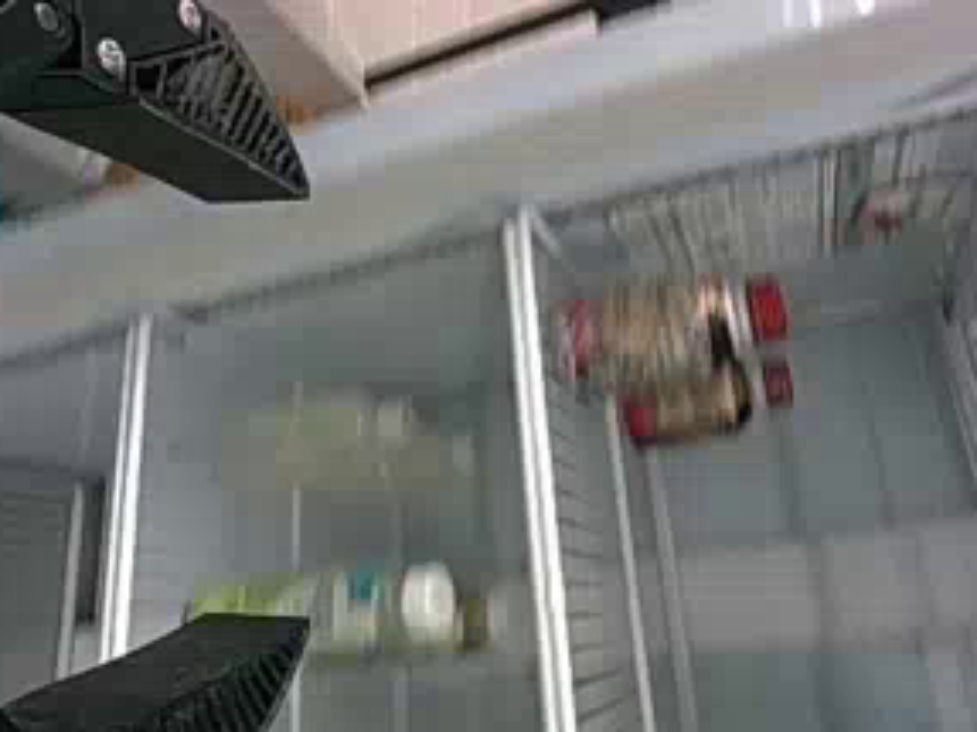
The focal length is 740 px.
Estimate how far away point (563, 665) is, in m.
0.352
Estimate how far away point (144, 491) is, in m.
0.477
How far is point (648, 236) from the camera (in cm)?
49.7
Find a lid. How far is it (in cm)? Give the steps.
Location: (427, 590)
Opposite edges: (428, 563), (428, 638)
Apparent span = 638 − 563 = 75 px
Real span ≈ 4.6 cm
Depth = focal length × real span / apparent span = 740 × 4.6 / 75 = 45.4 cm
